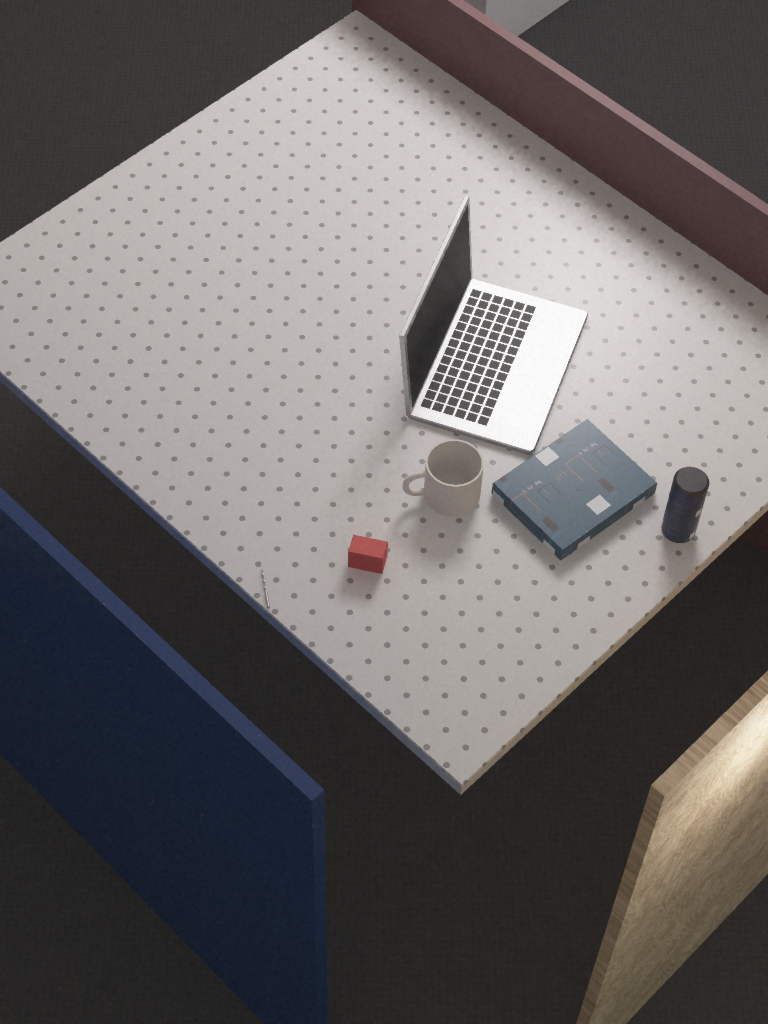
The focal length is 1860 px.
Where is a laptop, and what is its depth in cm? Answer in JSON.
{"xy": [483, 351], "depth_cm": 301.9}
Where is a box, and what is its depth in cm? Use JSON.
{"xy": [574, 489], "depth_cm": 284.8}
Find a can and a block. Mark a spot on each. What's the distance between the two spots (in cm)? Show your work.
Can: at (685, 504), depth ≈ 274.3 cm
Block: at (367, 554), depth ≈ 275.8 cm
Difference across the image ≈ 47.5 cm
Depth difference = 275.8 - 274.3 = 1.5 cm
Straight-line distance = sqrt(difference across the image^2 + depth difference^2) = sqrt(47.5^2 + 1.5^2) = 47.5 cm
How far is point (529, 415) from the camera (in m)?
2.949
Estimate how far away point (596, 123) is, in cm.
317.7
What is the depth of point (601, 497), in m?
2.840
